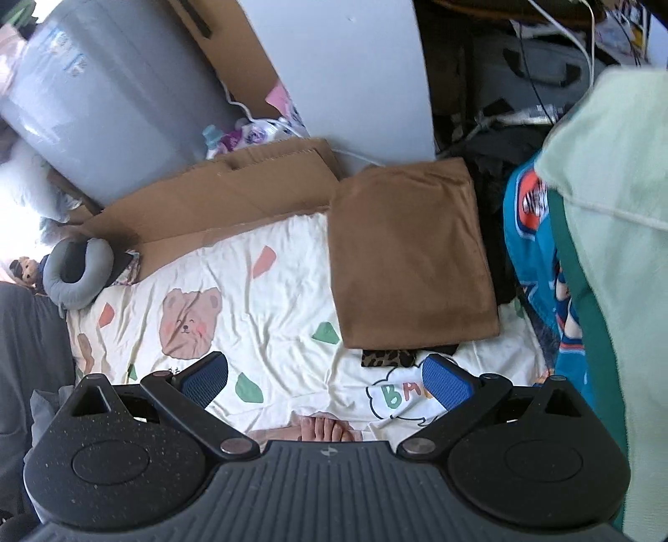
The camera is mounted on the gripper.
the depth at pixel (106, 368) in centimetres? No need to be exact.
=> 72 cm
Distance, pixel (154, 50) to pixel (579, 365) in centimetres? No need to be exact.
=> 101 cm
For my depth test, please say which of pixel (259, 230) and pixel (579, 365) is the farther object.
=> Pixel (259, 230)
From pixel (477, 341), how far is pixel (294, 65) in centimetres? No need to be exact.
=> 54 cm
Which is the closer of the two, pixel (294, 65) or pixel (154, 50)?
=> Pixel (294, 65)
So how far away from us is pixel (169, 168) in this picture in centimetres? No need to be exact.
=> 69 cm
